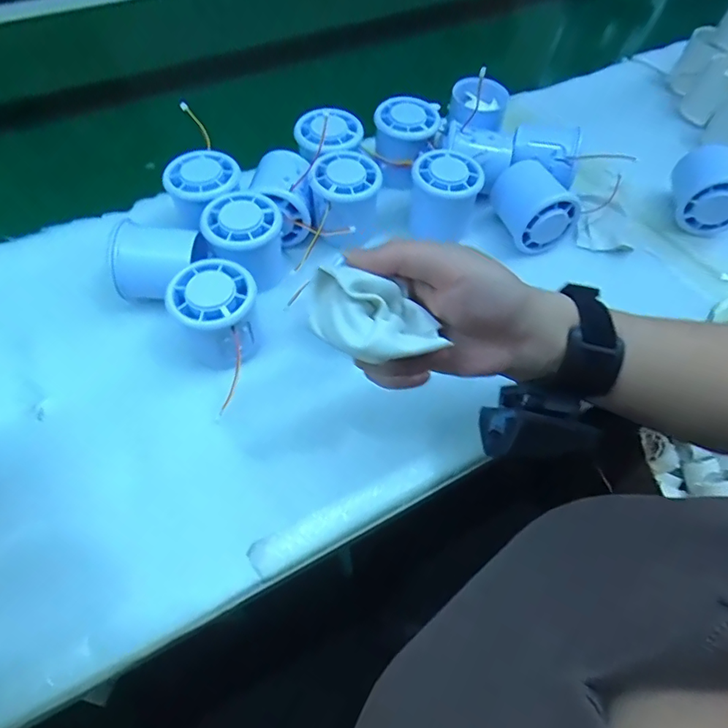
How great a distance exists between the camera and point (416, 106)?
1.433 feet

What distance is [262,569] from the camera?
0.292m

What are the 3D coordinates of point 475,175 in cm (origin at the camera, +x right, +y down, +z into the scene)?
(8.8, -14.9, 39.9)

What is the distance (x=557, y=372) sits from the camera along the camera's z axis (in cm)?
27.1

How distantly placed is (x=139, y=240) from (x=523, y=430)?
0.281 meters

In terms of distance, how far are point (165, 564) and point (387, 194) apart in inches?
12.69

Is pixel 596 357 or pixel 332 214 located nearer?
pixel 596 357

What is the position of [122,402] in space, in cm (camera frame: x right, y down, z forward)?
(-16.3, 2.6, 34.0)

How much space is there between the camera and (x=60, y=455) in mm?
323

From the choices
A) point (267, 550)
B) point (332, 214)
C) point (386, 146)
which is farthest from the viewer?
point (386, 146)

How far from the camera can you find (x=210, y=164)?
1.272 ft

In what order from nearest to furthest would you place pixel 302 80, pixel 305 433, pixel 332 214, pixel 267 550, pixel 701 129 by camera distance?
1. pixel 267 550
2. pixel 305 433
3. pixel 332 214
4. pixel 701 129
5. pixel 302 80

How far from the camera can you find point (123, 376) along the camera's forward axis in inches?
13.71

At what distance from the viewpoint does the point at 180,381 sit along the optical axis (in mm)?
345

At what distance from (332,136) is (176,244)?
16.0 cm

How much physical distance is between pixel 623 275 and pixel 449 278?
0.286 m

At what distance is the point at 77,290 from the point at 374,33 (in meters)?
0.770

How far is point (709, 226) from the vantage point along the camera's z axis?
44.6 cm

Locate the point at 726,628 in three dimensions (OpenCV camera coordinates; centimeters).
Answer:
(9.9, 7.2, 13.8)

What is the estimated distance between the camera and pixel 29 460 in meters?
0.319

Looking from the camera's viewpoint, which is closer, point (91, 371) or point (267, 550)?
point (267, 550)

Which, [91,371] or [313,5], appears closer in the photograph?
[91,371]

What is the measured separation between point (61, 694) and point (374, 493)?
0.637 ft
